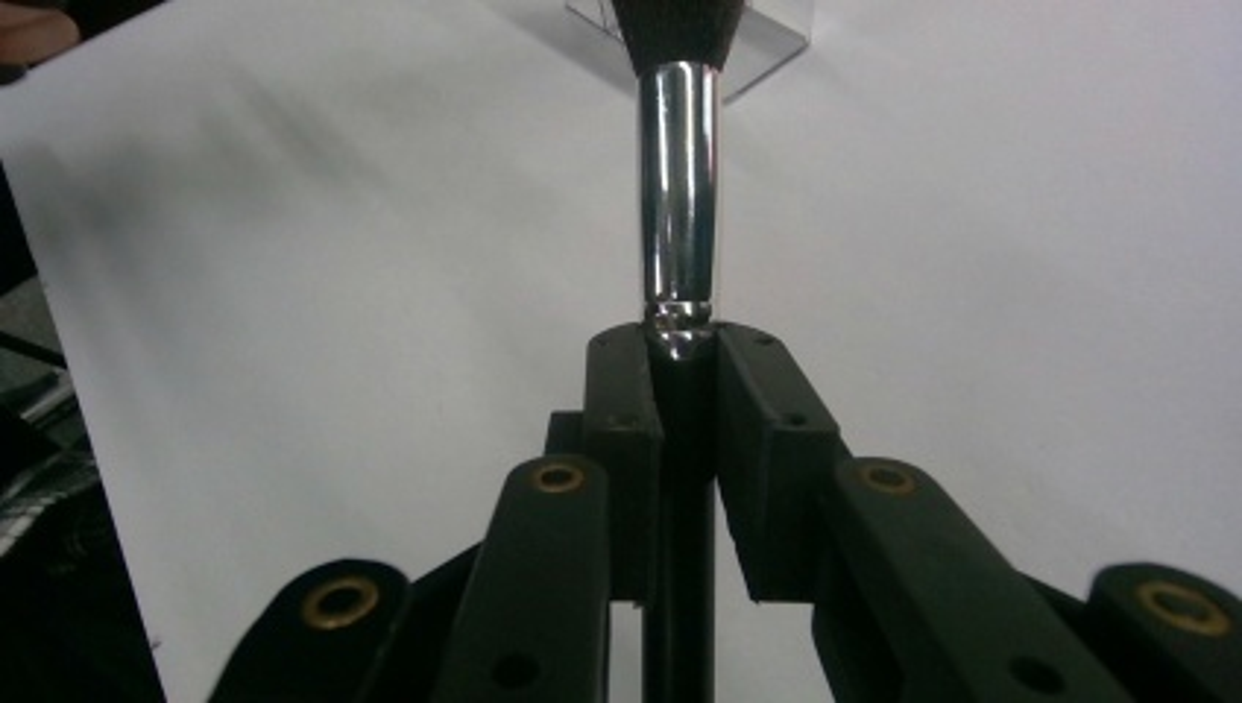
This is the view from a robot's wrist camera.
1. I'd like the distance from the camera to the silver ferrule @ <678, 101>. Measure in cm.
Approximately 8.5 centimetres.
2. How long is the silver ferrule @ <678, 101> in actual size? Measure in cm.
Maybe 4.0 centimetres.
